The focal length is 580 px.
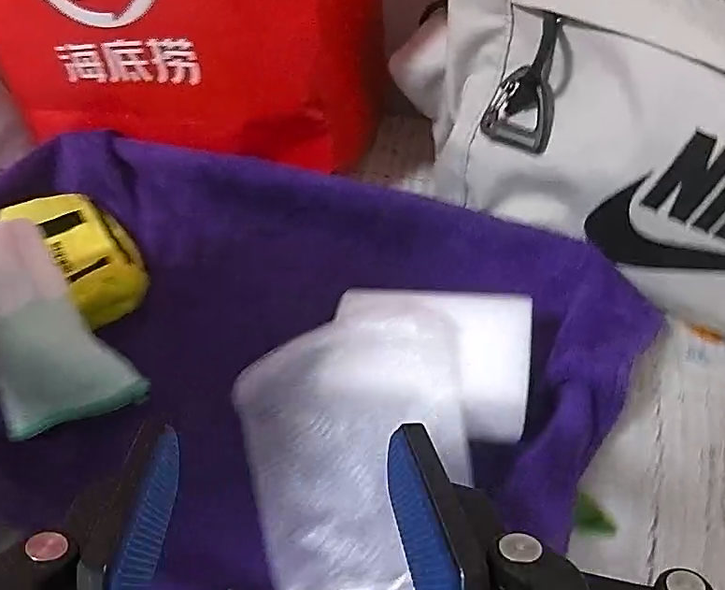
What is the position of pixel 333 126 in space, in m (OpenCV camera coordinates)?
(-0.014, -0.087, 0.288)

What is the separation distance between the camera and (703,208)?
0.218 metres

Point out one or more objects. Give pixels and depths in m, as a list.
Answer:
- white sponge (495, 347): 0.212 m

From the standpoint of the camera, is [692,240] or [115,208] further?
[115,208]

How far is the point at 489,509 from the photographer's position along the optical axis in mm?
91

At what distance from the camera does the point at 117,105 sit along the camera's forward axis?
0.302 meters

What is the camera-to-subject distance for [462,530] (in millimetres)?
84

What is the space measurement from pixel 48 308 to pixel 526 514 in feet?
0.680

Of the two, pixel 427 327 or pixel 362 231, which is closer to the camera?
pixel 427 327

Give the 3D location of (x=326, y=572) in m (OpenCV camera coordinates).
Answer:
(-0.010, 0.099, 0.189)

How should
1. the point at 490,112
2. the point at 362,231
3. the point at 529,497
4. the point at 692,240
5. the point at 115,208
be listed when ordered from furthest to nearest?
the point at 115,208, the point at 362,231, the point at 490,112, the point at 692,240, the point at 529,497

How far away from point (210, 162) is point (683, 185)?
0.238m

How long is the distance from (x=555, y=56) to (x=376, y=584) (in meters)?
0.225

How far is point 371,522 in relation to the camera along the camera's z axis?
19.0 cm

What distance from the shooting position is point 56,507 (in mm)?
185

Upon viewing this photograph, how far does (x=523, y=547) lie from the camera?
0.260 ft

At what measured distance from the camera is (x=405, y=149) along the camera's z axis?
0.359 m
